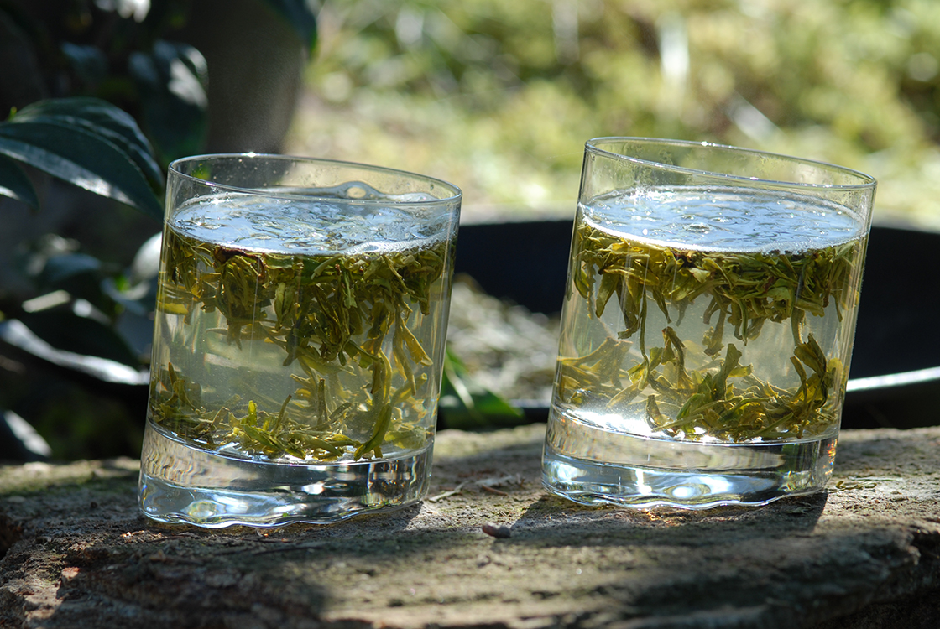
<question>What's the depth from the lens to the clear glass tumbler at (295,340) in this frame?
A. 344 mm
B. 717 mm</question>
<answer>A</answer>
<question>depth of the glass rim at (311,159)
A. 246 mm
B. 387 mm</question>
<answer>B</answer>
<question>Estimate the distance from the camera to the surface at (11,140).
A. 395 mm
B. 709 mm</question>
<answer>A</answer>
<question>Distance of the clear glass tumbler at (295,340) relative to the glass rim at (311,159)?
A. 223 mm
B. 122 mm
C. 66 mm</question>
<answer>C</answer>
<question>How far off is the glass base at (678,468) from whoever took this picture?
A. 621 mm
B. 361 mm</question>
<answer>B</answer>
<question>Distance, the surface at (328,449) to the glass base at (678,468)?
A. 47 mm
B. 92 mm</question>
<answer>B</answer>
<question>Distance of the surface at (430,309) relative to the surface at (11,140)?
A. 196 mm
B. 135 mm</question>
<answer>B</answer>
